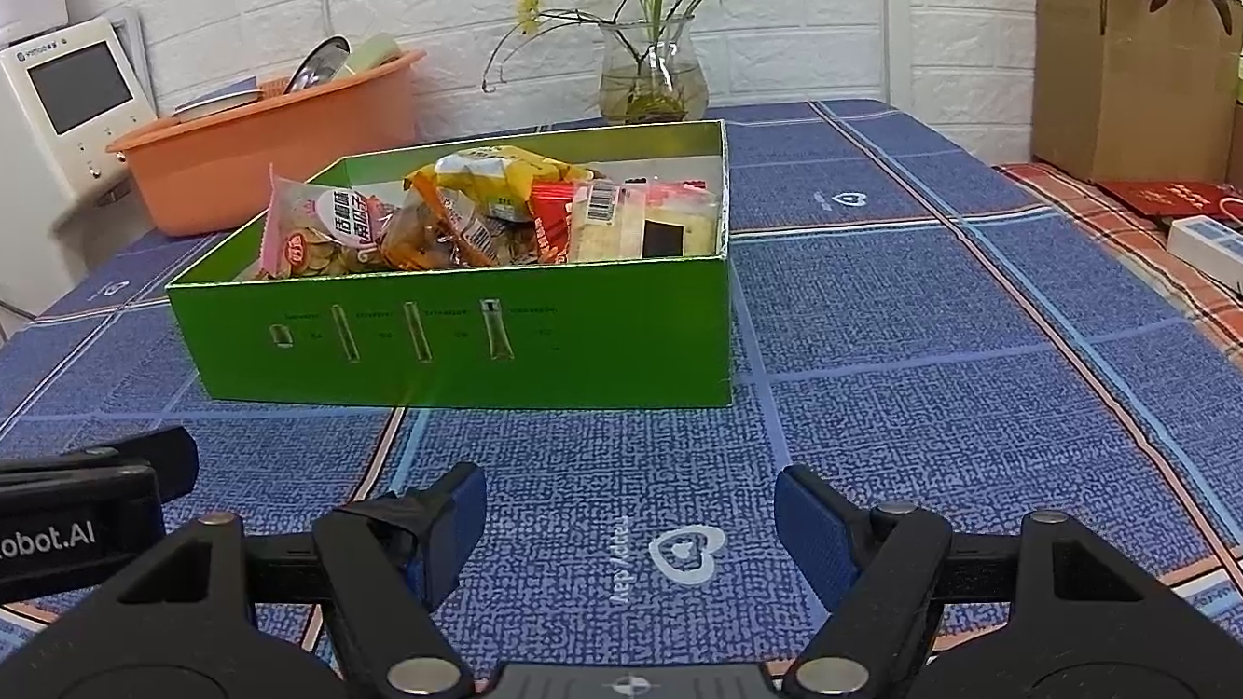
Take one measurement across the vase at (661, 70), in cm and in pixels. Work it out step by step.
True size ≈ 10.0 cm
Opposite edges: (602, 75), (701, 68)
Size in the image = √((701 - 602)² + (75 - 68)²) = 99 px
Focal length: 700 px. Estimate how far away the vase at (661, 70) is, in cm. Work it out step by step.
Depth = focal length × true size / size in the image = 700 × 10.0 / 99 = 70.7 cm
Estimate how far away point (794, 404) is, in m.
0.283
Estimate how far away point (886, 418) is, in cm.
26.7
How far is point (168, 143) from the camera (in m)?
0.537
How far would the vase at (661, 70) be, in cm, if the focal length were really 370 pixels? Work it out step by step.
Depth = focal length × true size / size in the image = 370 × 10.0 / 99 = 37.4 cm
